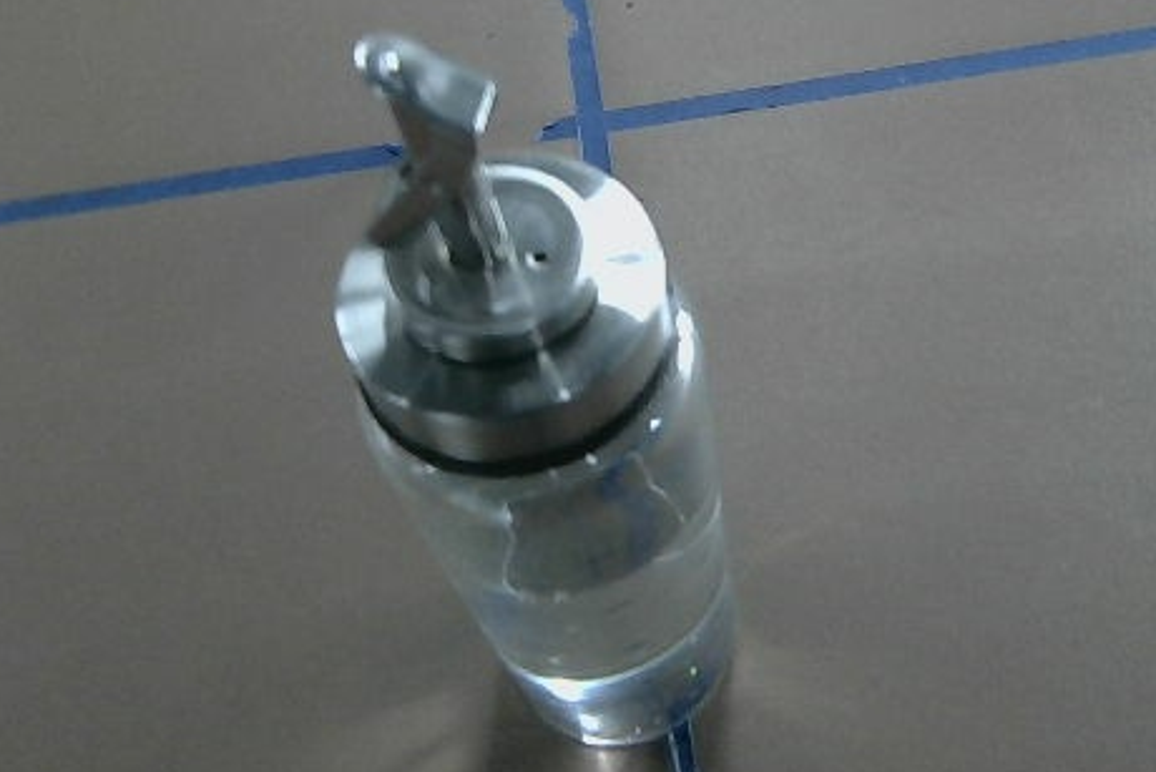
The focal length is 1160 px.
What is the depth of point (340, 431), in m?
0.35
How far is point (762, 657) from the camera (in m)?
0.30
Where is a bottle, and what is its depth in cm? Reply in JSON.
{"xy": [518, 335], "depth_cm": 16.7}
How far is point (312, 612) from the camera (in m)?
0.32
